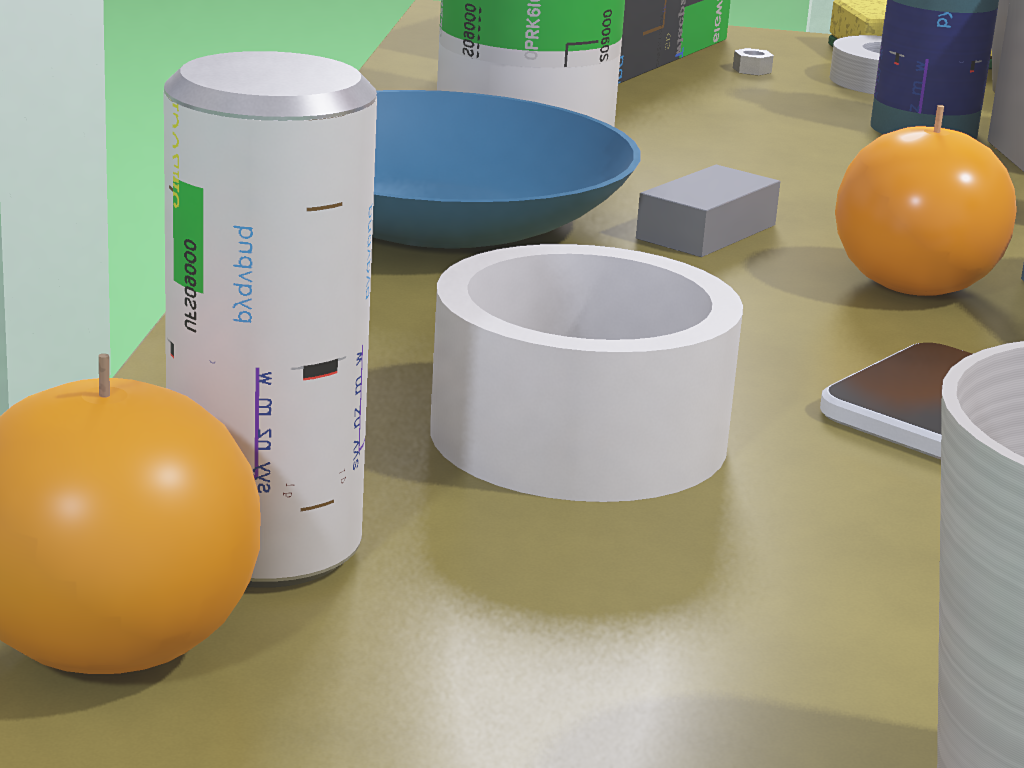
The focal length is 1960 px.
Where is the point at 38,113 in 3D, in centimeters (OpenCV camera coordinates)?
(-48.2, -27.5, 199.4)

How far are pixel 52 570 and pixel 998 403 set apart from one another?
215mm

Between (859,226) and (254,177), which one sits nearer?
(254,177)

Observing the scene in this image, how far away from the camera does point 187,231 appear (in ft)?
1.60

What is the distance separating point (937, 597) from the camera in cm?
54.0

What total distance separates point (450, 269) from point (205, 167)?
15.5 cm

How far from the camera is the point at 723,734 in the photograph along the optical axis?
470mm

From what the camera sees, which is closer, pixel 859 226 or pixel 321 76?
pixel 321 76

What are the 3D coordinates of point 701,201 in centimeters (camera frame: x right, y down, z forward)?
(7.7, -7.4, 79.8)

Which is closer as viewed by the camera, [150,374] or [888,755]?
[888,755]

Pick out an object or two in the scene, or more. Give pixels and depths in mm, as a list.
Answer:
- can (276, 285): 485 mm
- nut (753, 61): 1087 mm

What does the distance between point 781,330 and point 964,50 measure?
0.994 ft

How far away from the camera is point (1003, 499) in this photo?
385 millimetres

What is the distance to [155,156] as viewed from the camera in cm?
318.8

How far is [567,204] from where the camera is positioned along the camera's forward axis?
75.5 cm

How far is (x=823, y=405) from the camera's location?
0.65 meters

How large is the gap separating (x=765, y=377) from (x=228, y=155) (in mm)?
265

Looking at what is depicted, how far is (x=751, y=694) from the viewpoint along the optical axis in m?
0.49
